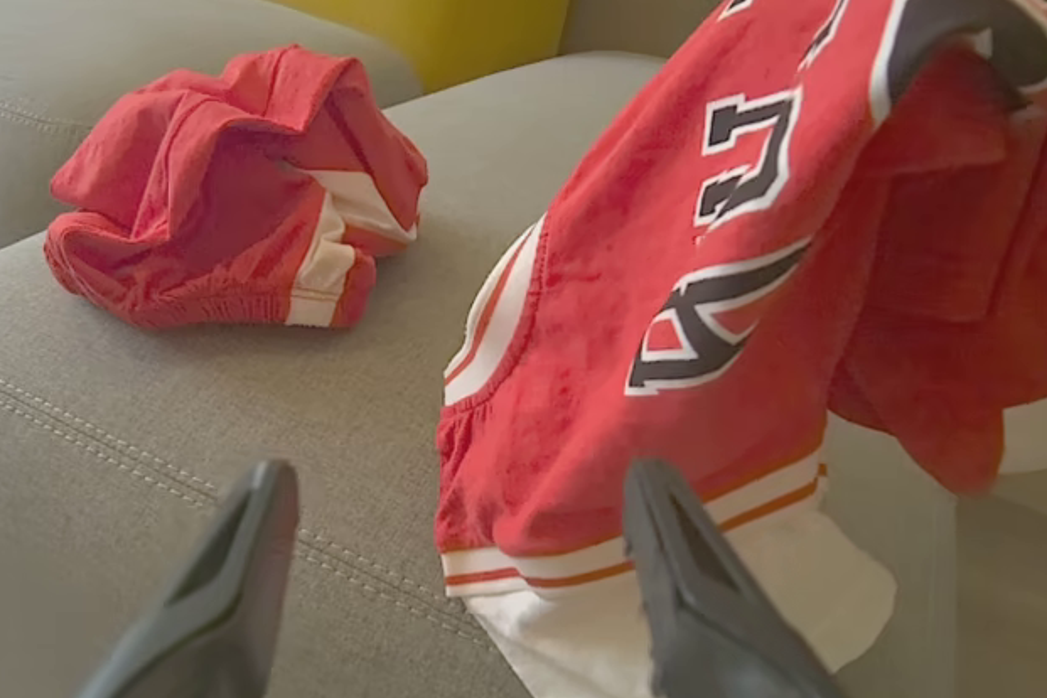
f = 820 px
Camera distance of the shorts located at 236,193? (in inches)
about 14.8 inches
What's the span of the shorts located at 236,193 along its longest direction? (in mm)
about 191 millimeters
